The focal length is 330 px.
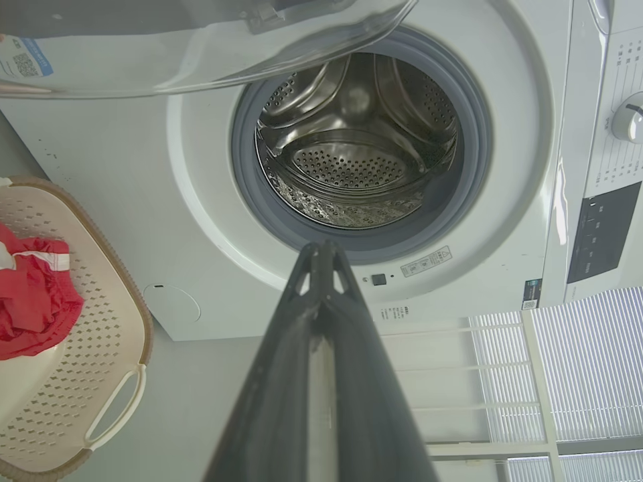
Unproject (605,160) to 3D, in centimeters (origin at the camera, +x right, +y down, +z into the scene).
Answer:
(35.6, -10.1, 39.5)

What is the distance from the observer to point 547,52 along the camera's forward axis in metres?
0.335

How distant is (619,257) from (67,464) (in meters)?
0.775

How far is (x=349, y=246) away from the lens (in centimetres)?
53.8

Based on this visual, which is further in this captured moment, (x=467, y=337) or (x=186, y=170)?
(x=467, y=337)

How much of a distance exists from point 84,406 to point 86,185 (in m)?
0.309

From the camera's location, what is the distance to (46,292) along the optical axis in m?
0.421

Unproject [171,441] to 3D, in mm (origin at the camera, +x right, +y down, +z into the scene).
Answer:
(-319, 428, 705)

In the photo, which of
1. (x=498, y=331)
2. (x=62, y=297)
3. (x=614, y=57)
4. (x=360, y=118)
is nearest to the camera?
(x=614, y=57)

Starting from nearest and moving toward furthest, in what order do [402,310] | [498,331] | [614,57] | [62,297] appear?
[614,57] < [62,297] < [402,310] < [498,331]

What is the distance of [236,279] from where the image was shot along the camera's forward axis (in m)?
0.573

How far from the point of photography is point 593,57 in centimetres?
33.3

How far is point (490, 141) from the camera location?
0.407m

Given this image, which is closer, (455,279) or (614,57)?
(614,57)

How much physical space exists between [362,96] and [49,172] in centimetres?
60.9

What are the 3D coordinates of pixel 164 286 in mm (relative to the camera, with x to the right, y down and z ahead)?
(-288, 84, 608)

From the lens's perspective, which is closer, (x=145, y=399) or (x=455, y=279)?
(x=455, y=279)

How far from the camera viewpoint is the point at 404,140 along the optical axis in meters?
0.784

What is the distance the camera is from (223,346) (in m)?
0.925

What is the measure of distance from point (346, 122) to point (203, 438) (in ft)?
2.727

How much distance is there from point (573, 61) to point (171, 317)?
74.4cm

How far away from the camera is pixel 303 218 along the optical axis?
1.813 feet

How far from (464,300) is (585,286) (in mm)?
194
